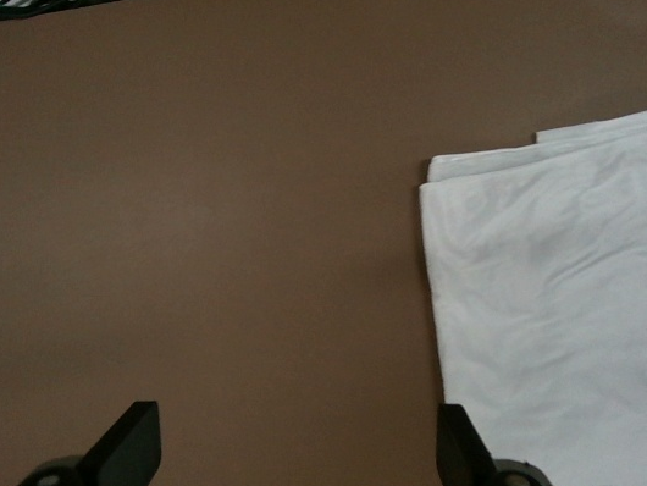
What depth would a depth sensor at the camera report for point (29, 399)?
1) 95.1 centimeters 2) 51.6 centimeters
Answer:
2) 51.6 centimeters
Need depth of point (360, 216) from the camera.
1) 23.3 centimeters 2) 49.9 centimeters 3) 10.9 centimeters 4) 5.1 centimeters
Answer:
2) 49.9 centimeters
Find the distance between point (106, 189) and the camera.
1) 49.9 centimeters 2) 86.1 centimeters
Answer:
1) 49.9 centimeters
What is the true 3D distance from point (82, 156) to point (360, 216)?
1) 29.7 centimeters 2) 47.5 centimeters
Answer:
1) 29.7 centimeters
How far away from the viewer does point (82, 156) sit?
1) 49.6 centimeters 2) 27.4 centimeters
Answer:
1) 49.6 centimeters
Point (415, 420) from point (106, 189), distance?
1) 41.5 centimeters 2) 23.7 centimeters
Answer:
1) 41.5 centimeters
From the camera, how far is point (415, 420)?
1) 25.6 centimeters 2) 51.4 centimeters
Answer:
2) 51.4 centimeters
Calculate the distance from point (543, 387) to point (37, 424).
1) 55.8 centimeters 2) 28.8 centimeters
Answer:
1) 55.8 centimeters
